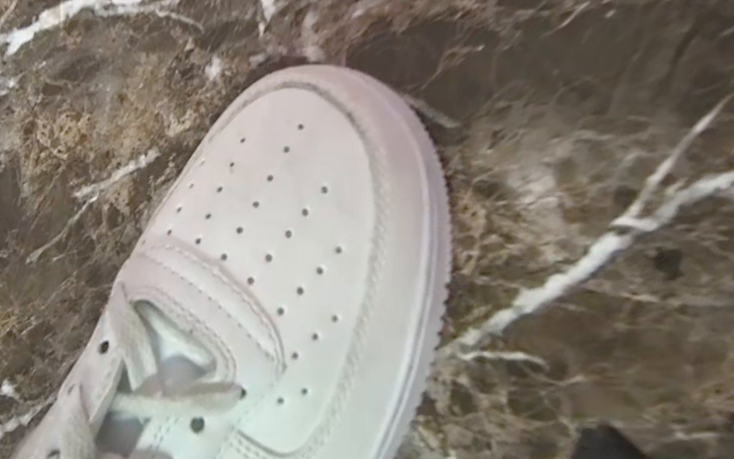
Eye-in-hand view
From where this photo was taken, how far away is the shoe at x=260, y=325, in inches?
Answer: 6.3 in.
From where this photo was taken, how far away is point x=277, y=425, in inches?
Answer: 6.7 in.
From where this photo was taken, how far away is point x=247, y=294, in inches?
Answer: 6.4 in.
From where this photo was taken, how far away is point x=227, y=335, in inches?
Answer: 6.2 in.
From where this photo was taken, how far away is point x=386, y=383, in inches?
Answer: 7.0 in.
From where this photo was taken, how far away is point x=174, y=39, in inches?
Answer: 9.3 in.
